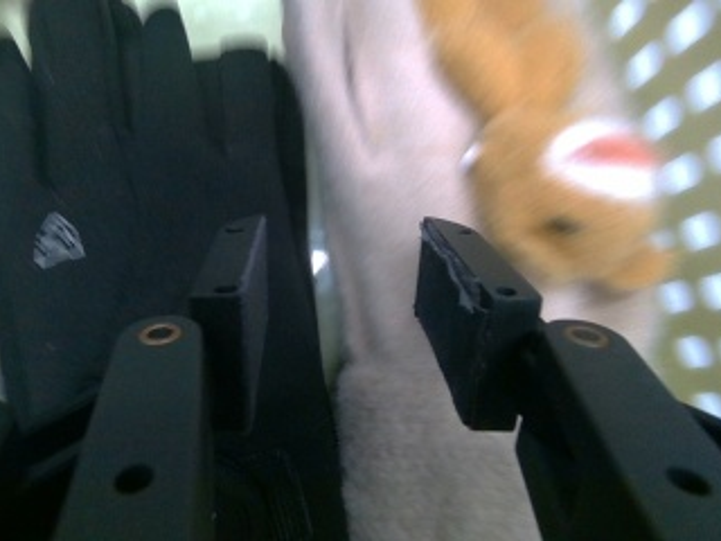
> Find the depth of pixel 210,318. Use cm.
It's roughly 7.6 cm from the lens.
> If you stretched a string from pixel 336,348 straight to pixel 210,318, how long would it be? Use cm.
Just about 7.5 cm.
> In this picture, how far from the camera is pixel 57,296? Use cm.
Close to 12.6 cm.
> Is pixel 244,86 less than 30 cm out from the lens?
yes
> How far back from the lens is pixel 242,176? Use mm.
That's 138 mm.
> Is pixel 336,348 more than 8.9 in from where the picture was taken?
no
